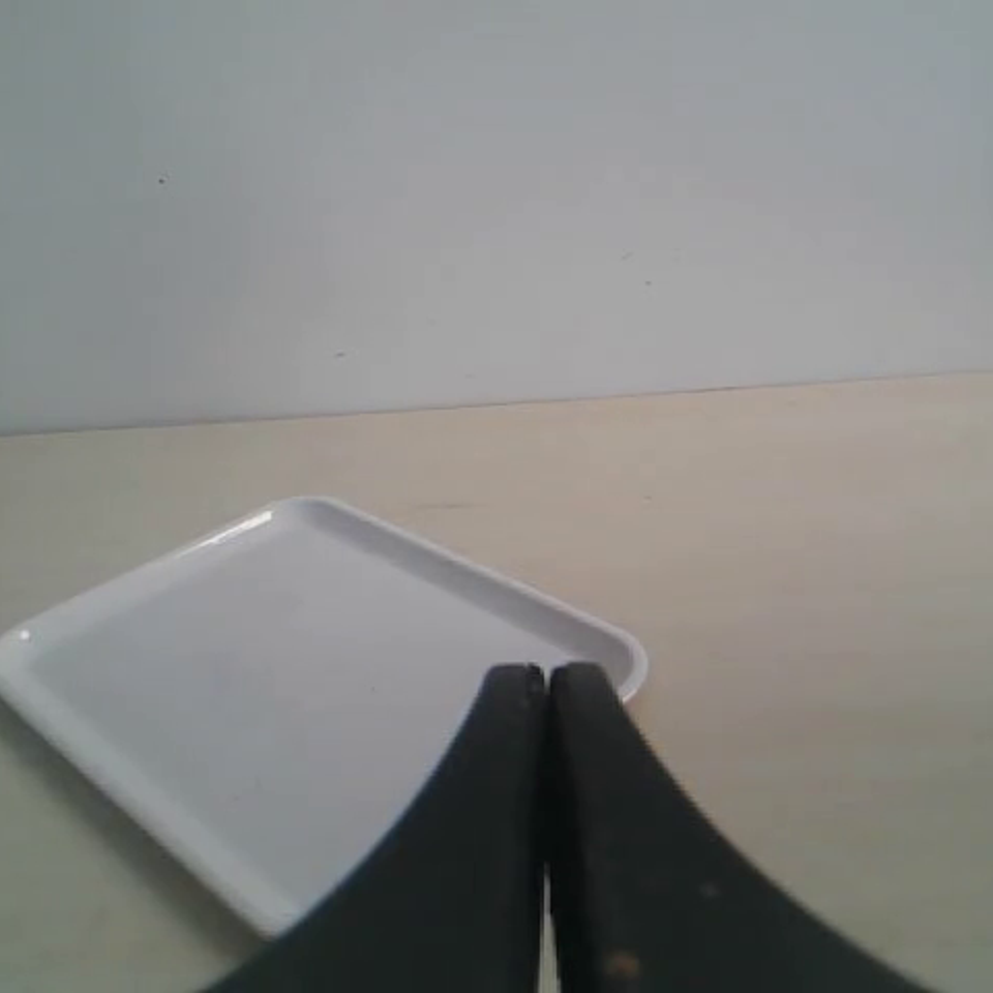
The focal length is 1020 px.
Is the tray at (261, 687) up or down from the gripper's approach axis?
It's down in the gripper's frame.
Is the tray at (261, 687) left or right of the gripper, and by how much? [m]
Probably 0.120 m to the left.
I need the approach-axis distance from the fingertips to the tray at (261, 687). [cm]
Around 28.7 cm to go.
